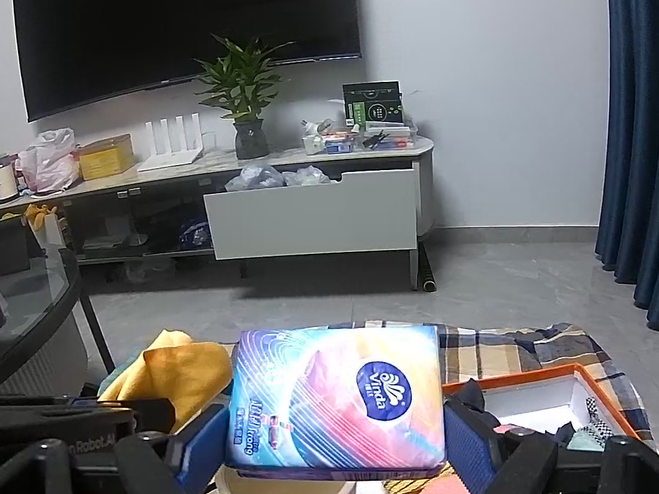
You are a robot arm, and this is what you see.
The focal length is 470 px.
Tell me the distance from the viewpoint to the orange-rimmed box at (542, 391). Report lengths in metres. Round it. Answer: 0.40
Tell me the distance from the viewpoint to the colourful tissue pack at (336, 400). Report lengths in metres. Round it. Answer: 0.14
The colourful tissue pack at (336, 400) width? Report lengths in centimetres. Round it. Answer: 6
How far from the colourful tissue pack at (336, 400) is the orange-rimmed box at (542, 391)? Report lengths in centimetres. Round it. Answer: 34
